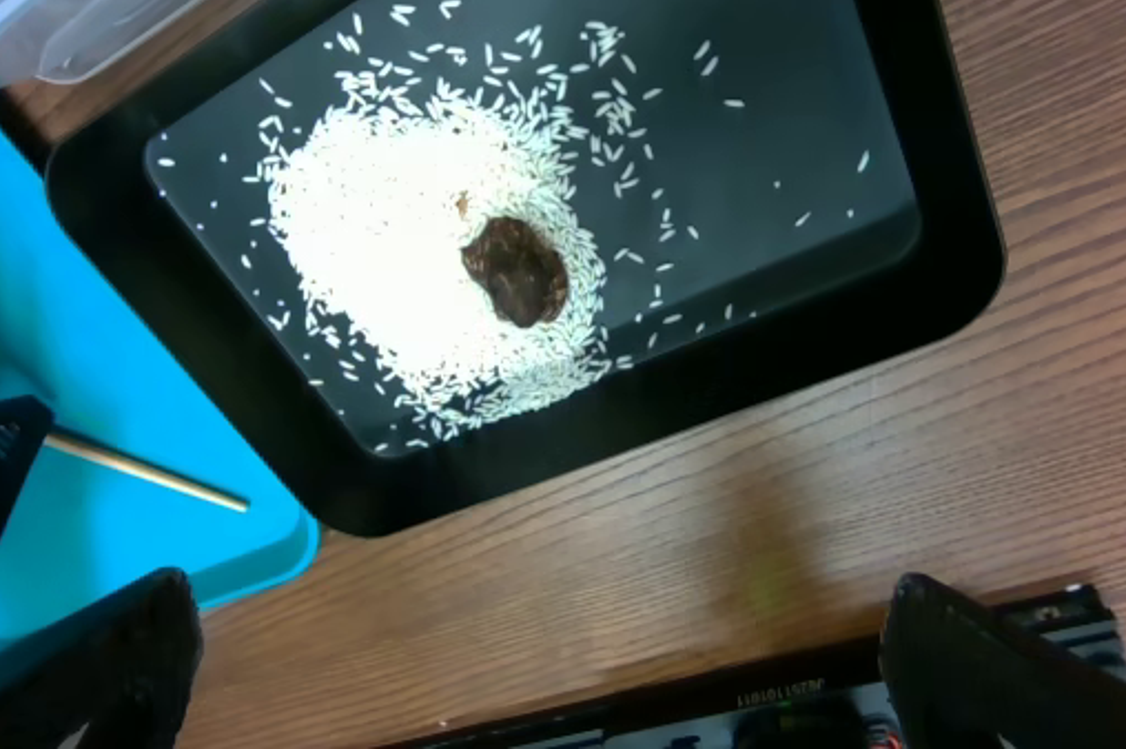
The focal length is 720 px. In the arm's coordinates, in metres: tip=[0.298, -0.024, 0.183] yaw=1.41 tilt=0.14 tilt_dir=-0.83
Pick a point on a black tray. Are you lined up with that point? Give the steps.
Black tray: at (861, 284)
Going straight down, the gripper lands at: (585, 179)
Gap right in the picture ≈ 0.102 m
Gap up in the picture ≈ -0.035 m
Picture right, in the arm's axes = (cos(yaw), sin(yaw)) = (cos(1.41), sin(1.41)) = (0.160, 0.987)
Picture up, in the arm's axes = (-sin(yaw), cos(yaw)) = (-0.987, 0.160)
Move = gap right * picture right + gap up * picture up = 0.102 * (0.160, 0.987) + (-0.035) * (-0.987, 0.160) = (0.051, 0.095) m
Goal = tip + move = (0.298, -0.024) + (0.051, 0.095) = (0.349, 0.071) m
Length of the move = sqrt(0.051^2 + 0.095^2) = 0.108 m
Lined up (within 0.02 m)? 0.108 >= 0.02, so no
